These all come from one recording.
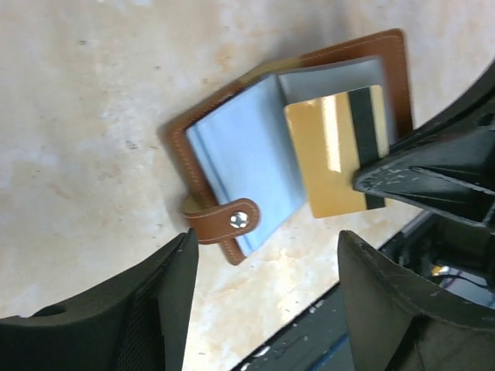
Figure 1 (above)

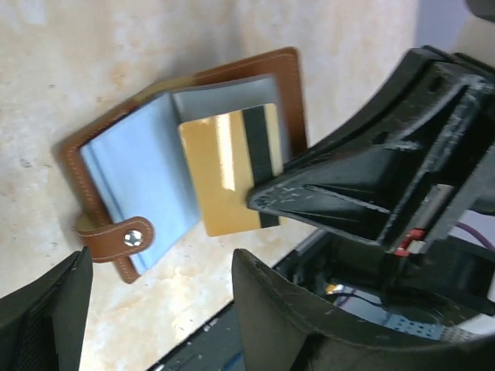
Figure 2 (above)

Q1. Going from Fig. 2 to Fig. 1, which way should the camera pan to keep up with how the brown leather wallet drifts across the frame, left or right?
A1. right

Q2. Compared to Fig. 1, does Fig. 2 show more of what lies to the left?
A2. no

